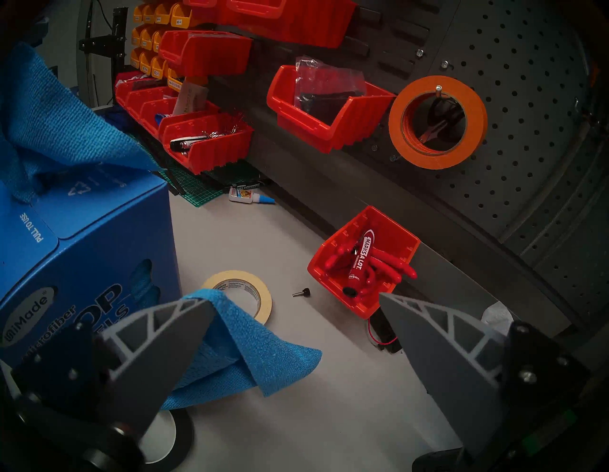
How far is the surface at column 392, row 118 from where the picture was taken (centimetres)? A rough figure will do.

29

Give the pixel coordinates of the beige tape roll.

column 236, row 292

